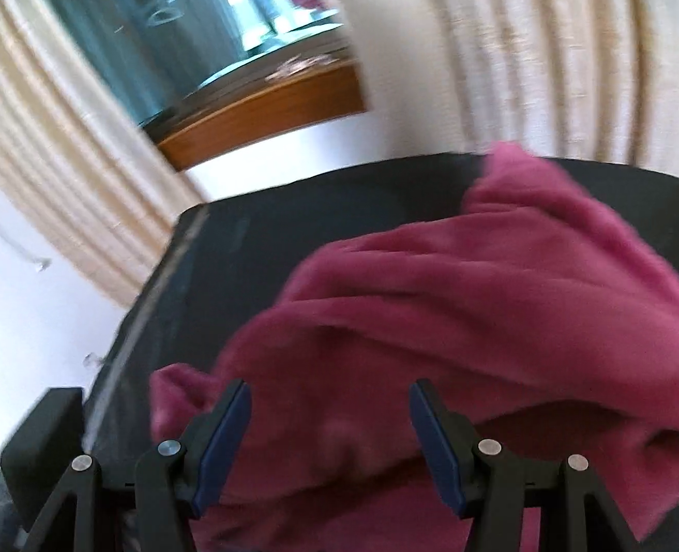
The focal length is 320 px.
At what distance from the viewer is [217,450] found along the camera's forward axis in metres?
0.07

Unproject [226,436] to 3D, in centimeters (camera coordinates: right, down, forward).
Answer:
(-3.4, 4.8, 8.3)

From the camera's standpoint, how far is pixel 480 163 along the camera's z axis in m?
0.43

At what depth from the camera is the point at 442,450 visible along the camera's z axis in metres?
0.07

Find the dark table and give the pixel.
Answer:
[232, 268]

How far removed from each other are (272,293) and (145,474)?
369 mm

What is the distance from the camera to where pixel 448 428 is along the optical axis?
0.08m

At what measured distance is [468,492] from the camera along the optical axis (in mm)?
60

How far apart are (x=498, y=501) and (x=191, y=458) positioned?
0.249ft

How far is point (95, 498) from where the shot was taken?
4.5 cm

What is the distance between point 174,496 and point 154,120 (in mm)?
1011

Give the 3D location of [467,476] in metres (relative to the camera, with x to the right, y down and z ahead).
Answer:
(0.033, 0.050, 0.064)

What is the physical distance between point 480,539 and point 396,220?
1.345 ft

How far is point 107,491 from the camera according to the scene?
5.2cm

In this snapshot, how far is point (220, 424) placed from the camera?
0.08 metres
